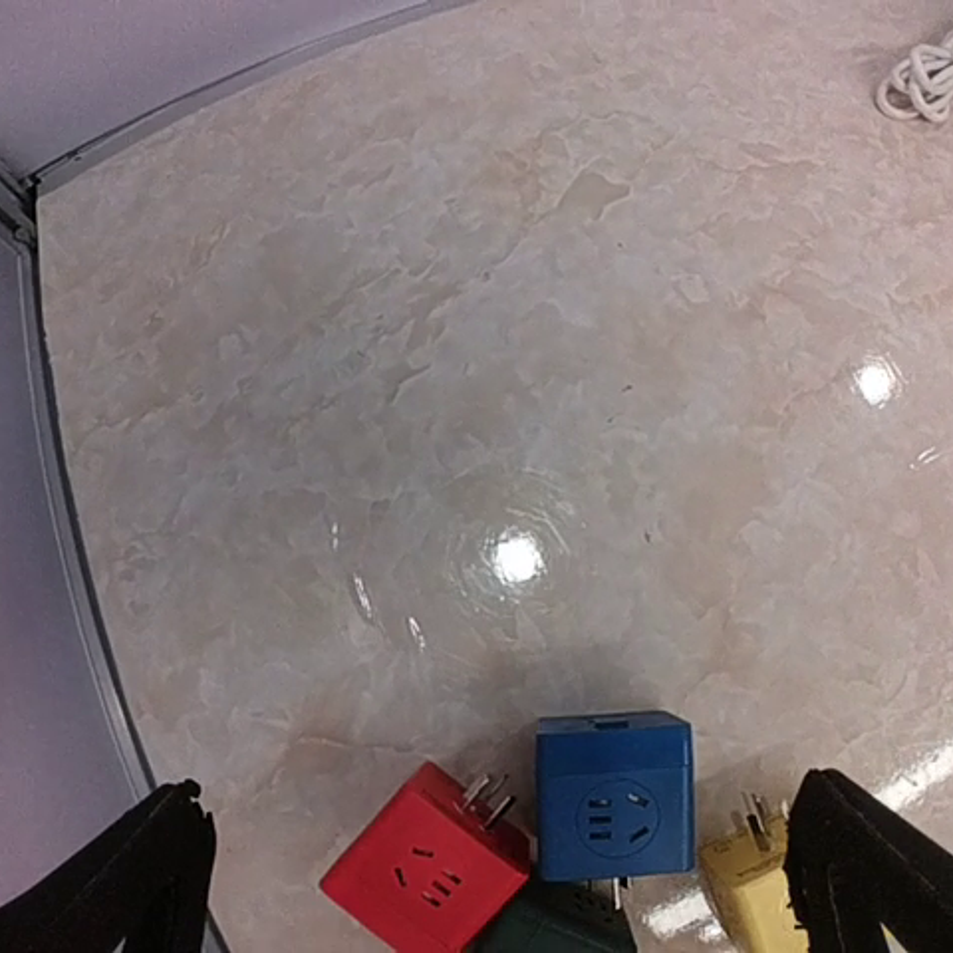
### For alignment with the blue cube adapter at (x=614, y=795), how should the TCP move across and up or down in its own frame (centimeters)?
right by 4.5; down by 12.1

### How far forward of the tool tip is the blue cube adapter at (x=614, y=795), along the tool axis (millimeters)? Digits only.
98

